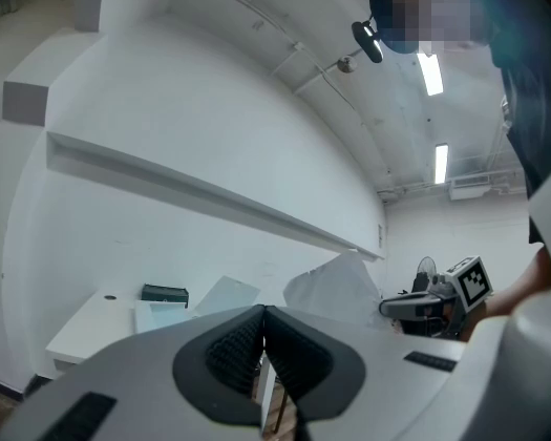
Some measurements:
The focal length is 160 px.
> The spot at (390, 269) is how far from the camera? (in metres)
3.61 m
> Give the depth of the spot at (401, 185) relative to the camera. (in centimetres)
340 cm
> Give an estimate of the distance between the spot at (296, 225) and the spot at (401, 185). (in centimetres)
357 cm
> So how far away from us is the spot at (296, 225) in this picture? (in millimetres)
1569 mm
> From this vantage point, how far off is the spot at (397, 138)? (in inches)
91 in
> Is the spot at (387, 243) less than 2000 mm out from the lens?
nope
